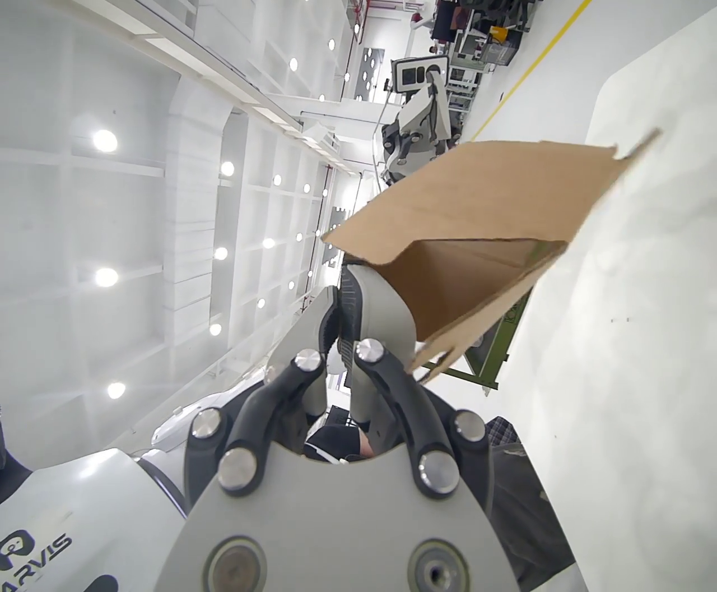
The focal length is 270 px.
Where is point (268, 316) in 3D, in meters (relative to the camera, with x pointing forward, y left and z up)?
(6.279, 1.815, -0.731)

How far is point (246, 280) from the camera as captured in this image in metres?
5.294

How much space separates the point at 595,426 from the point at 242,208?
17.020 feet

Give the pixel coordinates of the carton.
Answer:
(475, 190)

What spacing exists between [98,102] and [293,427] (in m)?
4.254

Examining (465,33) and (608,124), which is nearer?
(608,124)

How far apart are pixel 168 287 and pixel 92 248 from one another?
108.9 cm

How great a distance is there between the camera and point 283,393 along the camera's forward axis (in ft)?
0.248

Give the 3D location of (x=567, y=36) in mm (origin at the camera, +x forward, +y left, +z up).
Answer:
(1805, -1724, 1920)

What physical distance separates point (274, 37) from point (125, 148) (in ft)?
10.029

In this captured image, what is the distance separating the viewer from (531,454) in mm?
386

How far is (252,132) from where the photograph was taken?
14.782 ft

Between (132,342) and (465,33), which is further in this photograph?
(132,342)

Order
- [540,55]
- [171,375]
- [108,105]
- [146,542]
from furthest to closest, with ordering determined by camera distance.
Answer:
1. [171,375]
2. [108,105]
3. [540,55]
4. [146,542]

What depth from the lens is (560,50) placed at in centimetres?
190.6

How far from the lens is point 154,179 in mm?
3505

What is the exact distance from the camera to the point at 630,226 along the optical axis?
0.291 metres

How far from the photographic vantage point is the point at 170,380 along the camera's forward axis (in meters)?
4.334
